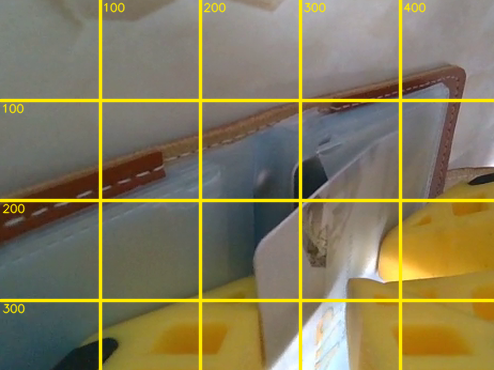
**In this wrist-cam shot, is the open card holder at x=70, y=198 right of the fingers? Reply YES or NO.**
NO

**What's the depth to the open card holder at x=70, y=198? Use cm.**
6.1

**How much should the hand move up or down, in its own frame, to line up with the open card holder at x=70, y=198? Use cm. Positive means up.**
3.8

